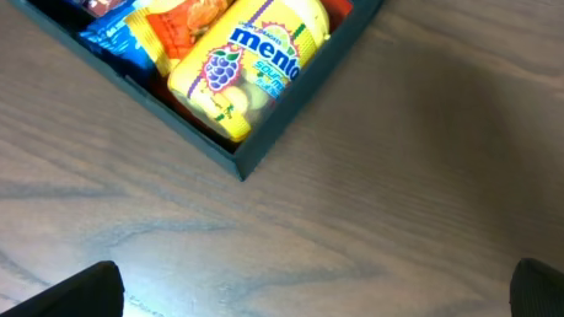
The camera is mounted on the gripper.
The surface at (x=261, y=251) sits 28.7 cm from the camera.
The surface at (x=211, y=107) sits 23.2 cm from the camera.
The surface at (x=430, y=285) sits 28.7 cm from the camera.
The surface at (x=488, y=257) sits 29.3 cm from the camera.
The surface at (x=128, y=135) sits 29.9 cm from the camera.
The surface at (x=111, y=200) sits 29.0 cm from the camera.
